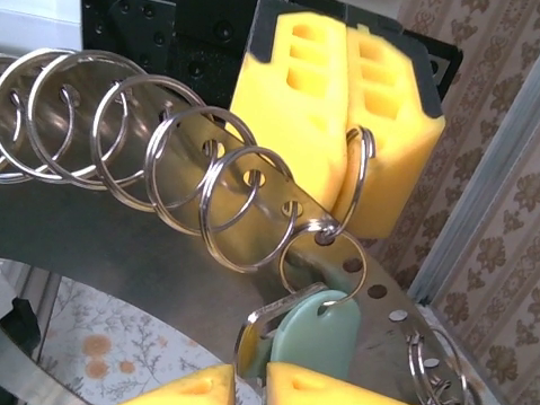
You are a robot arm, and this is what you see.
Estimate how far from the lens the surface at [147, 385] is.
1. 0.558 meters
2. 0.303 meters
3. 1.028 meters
1

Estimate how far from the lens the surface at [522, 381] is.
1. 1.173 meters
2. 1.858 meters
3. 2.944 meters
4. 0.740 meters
4

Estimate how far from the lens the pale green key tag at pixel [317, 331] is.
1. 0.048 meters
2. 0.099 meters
2

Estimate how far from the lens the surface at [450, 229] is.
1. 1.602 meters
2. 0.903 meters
2

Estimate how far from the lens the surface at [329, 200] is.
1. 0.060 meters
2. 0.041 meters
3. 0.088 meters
3

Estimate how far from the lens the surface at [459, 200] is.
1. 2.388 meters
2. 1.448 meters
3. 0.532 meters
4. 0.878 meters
4

